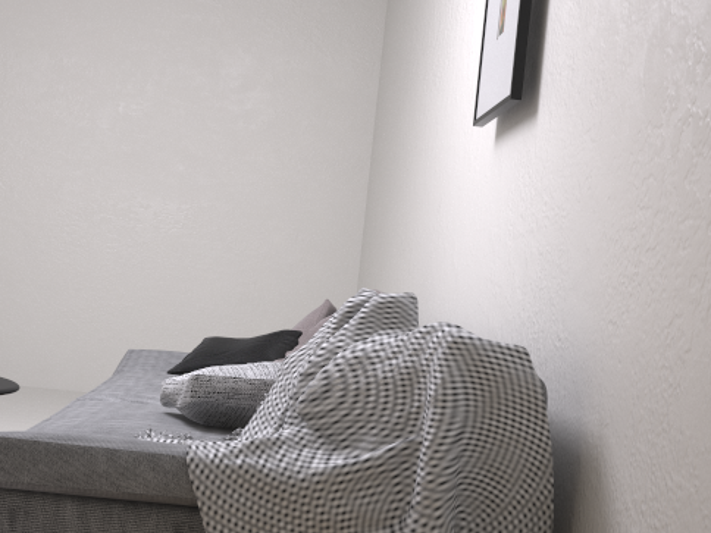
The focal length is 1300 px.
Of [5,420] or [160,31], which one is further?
[160,31]

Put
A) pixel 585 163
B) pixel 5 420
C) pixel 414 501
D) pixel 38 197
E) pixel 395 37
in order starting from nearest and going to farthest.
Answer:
pixel 414 501 → pixel 585 163 → pixel 5 420 → pixel 395 37 → pixel 38 197

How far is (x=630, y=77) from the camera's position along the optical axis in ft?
7.93

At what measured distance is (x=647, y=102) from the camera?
2291 millimetres

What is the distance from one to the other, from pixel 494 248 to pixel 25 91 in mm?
5598

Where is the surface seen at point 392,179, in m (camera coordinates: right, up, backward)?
(0.20, 0.46, -6.92)

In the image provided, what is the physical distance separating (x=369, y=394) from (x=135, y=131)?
6376 mm

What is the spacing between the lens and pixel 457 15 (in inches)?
196

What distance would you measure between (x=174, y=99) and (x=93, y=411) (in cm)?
552

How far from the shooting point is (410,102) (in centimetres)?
643

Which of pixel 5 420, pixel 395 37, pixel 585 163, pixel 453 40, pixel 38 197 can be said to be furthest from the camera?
pixel 38 197

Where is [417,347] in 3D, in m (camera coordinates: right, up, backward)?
(0.12, -0.15, -2.48)

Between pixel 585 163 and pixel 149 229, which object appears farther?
pixel 149 229

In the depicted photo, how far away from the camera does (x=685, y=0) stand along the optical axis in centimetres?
213

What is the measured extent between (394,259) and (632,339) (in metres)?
4.18

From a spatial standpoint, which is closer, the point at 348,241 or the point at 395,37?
the point at 395,37

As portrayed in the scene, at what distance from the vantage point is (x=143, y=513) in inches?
93.9

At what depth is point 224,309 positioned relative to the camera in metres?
8.58

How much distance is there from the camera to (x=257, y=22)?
8.63 m

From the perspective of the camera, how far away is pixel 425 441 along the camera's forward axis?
2.34 meters

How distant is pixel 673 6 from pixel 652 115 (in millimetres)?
186

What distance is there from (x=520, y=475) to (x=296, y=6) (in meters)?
6.62

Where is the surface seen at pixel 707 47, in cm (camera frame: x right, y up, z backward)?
(54, 33, -200)
